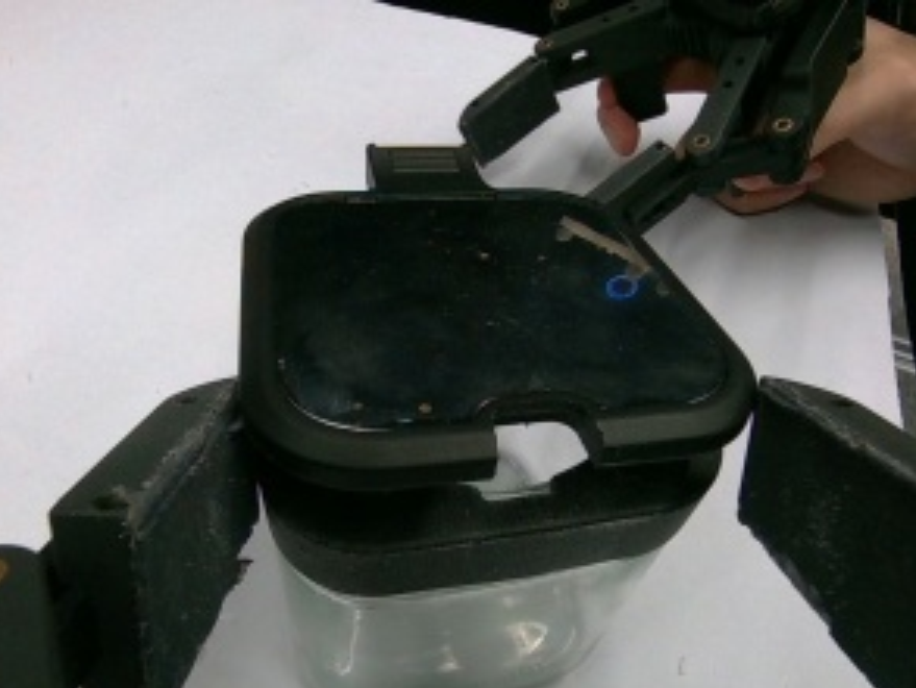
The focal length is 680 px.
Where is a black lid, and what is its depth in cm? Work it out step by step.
Position in the image: (461, 308)
Opposite edges: (241, 335), (679, 287)
Apparent size = √((679 - 241)² + (335 - 287)²) = 441 px
True size ≈ 6.6 cm
Distance from the camera = focal length × true size / apparent size = 680 × 6.6 / 441 = 10.2 cm
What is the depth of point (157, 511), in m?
0.068
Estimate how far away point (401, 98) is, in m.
0.343
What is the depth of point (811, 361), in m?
0.242
